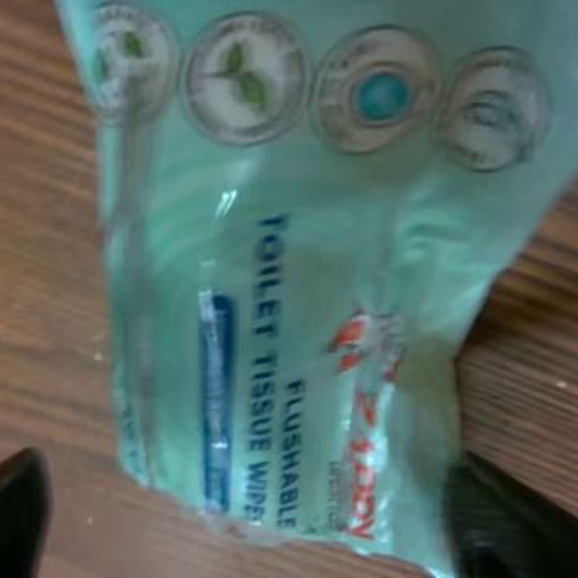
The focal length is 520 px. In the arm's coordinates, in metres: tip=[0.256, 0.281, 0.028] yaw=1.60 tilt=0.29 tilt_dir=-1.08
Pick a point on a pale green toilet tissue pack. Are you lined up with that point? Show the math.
Pale green toilet tissue pack: pixel (350, 138)
Spot straight below the gripper: (243, 478)
Gap right in the image ≈ 0.013 m
Gap up in the image ≈ 0.062 m
Image right, in the arm's axes = (cos(yaw), sin(yaw)) = (cos(1.60), sin(1.60)) = (-0.029, 1.000)
Image up, in the arm's axes = (-sin(yaw), cos(yaw)) = (-1.000, -0.029)
Move = gap right * image right + gap up * image up = 0.013 * (-0.029, 1.000) + 0.062 * (-1.000, -0.029) = (-0.062, 0.011) m
Goal = tip + move = (0.256, 0.281) + (-0.062, 0.011) = (0.194, 0.292) m
Length of the move = sqrt((-0.062)^2 + 0.011^2) = 0.063 m
Lined up (within 0.02 m)? 0.063 >= 0.02, so no
